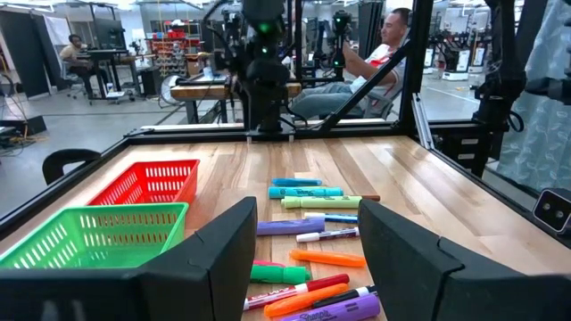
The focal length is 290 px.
In which horizontal direction in the image should the gripper be moved to increase its clearance from the teal marker seen at [278, 193]?
Answer: Right.
The green basket seen at [111, 236] is the target. Which way does the teal marker seen at [278, 193] have to move in the image to reach it, right or left?
Answer: Left.
